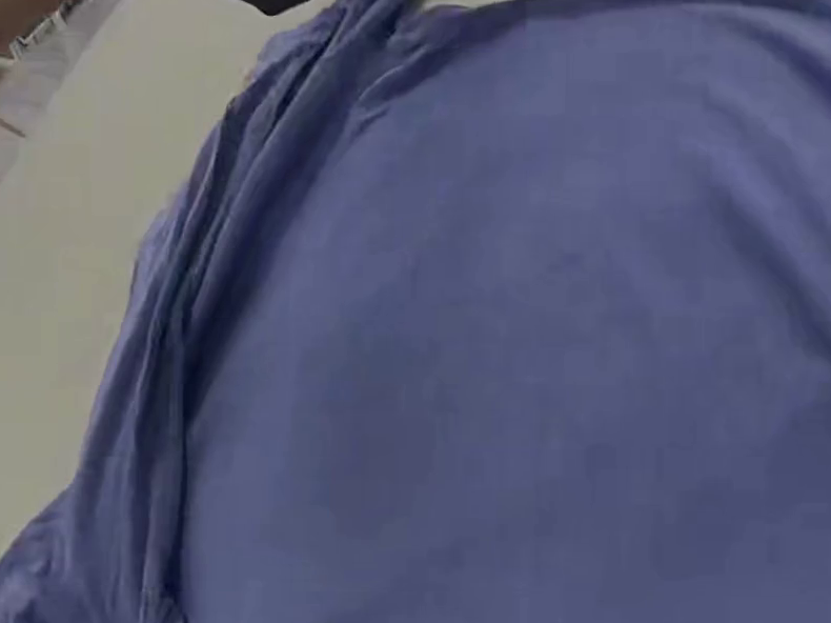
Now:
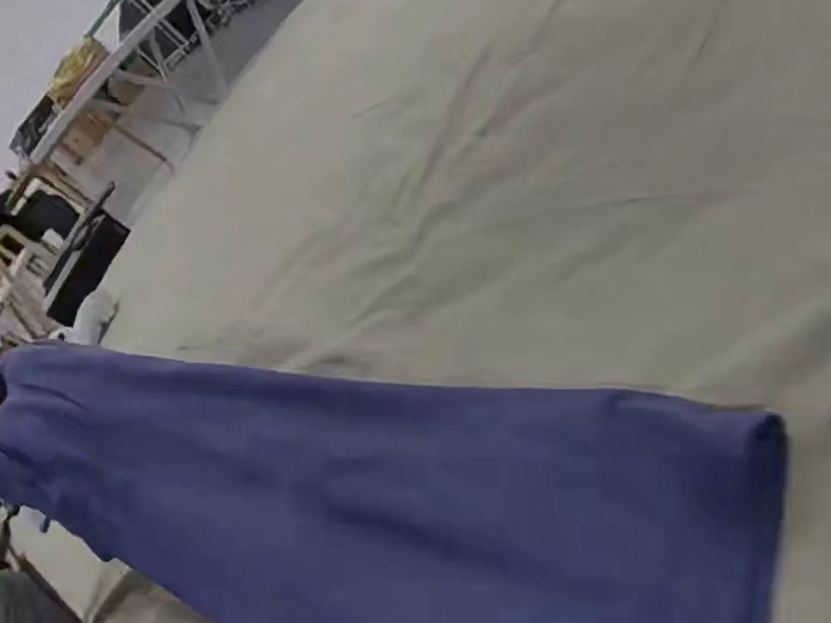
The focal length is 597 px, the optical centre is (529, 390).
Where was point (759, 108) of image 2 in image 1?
[617, 48]
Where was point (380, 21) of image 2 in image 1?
out of view
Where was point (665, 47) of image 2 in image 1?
out of view
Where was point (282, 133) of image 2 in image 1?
[114, 106]
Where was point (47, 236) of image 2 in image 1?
out of view
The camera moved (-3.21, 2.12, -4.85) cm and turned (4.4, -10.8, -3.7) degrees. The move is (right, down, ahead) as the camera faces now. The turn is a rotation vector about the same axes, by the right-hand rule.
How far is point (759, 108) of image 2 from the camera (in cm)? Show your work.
Match in image 1: (617, 48)
Lens distortion: too large to triangulate
Estimated depth ≈ 31.4 cm
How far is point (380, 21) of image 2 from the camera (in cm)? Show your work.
Match in image 1: out of view, so can't triangulate
Estimated depth ≈ 74.1 cm
